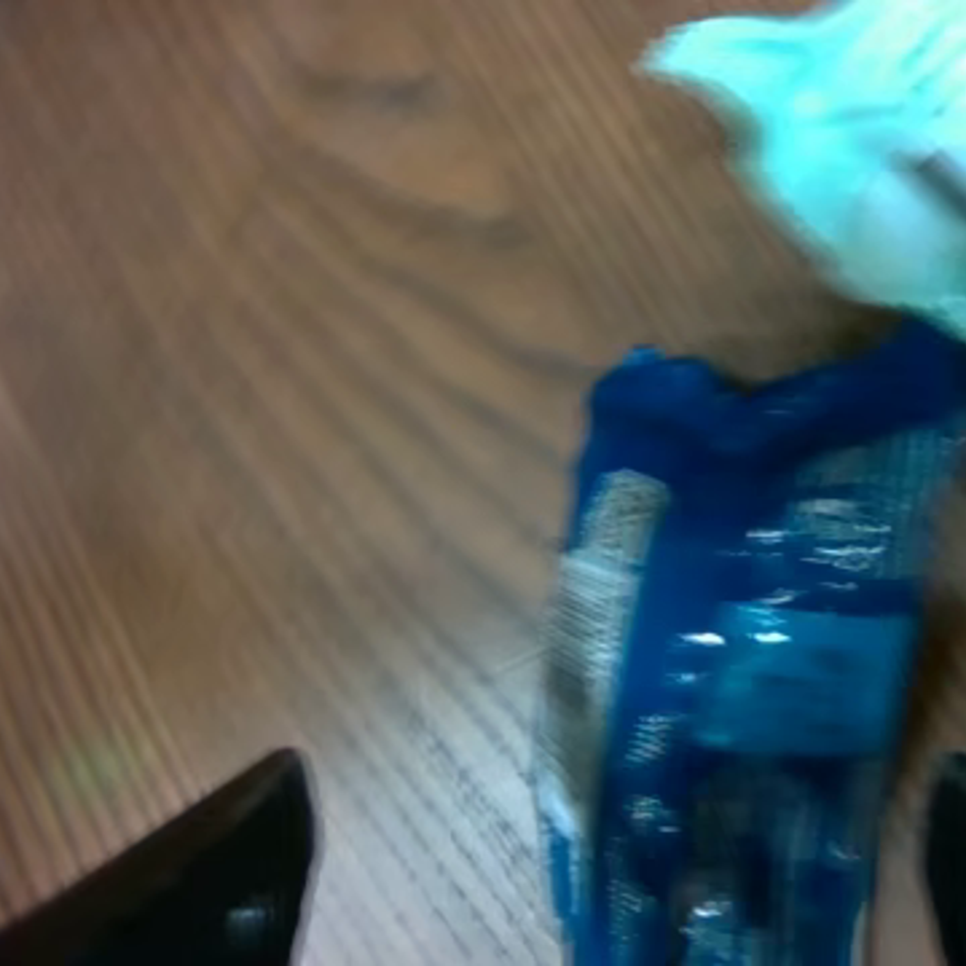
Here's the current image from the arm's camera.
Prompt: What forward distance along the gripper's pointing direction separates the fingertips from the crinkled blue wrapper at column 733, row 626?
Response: About 15 mm.

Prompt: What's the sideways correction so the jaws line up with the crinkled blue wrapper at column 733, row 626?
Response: Close to 14 mm right.

